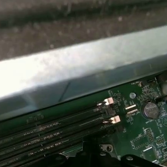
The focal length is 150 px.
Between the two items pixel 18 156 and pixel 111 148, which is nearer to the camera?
pixel 18 156

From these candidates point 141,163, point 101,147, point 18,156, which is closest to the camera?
point 141,163

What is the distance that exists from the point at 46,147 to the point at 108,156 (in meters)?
0.070

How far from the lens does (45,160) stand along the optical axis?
0.100 m

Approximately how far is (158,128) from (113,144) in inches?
2.47

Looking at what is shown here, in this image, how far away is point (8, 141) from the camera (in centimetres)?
14.6

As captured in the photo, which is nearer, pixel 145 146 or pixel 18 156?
pixel 18 156

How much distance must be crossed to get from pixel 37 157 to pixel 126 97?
0.121 meters

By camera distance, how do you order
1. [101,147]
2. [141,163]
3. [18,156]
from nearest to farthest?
[141,163] < [18,156] < [101,147]

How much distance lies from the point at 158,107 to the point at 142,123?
32 mm

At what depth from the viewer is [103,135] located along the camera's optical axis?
0.169 m

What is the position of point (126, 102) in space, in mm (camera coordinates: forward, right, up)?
(187, 53, -23)

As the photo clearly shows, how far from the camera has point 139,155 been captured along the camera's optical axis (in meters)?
0.174

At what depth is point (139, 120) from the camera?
0.608ft

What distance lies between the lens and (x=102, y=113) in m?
0.171

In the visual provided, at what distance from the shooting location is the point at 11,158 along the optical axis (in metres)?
0.143

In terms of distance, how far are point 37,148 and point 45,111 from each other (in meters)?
0.037

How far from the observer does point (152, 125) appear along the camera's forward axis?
18.8 centimetres

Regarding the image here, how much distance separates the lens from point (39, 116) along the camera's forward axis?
0.521 feet

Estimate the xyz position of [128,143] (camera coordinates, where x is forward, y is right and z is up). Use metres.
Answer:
(0.175, 0.053, -0.069)

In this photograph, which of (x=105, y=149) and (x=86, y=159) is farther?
(x=105, y=149)

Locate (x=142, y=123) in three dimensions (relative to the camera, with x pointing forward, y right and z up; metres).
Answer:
(0.185, 0.072, -0.049)

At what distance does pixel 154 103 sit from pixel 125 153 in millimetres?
70
